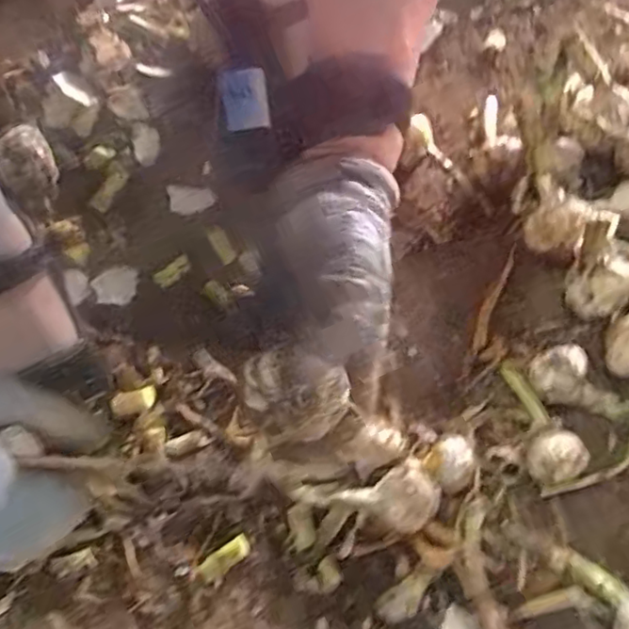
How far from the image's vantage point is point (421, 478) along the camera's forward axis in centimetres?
39.3

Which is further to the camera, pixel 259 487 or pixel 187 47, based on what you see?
pixel 187 47

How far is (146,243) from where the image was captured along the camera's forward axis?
0.502 meters

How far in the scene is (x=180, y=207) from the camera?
51.7 cm

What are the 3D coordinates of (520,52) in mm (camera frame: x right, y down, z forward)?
(189, -241, 585)

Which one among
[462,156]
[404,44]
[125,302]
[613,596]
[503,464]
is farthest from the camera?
[462,156]

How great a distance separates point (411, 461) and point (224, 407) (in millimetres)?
136

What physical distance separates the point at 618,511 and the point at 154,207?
408mm

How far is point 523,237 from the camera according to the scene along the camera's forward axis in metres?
0.495

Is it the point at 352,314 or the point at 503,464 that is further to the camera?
the point at 503,464

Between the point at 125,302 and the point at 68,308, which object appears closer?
the point at 68,308

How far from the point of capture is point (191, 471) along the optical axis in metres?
0.424

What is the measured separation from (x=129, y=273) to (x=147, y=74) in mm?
186

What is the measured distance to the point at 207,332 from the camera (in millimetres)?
473

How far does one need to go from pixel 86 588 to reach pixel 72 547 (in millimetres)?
28

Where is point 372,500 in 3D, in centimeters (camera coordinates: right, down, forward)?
(3.6, 11.7, 39.3)

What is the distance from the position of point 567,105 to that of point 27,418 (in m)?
0.447

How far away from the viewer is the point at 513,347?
46.0cm

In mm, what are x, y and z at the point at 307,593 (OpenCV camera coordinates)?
(-5, 176, 394)

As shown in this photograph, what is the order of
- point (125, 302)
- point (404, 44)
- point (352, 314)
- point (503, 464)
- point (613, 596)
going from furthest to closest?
point (125, 302) > point (503, 464) > point (613, 596) > point (404, 44) > point (352, 314)

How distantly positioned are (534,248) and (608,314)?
73 mm

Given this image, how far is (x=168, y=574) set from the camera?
1.309 feet

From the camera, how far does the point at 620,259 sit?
45.6cm
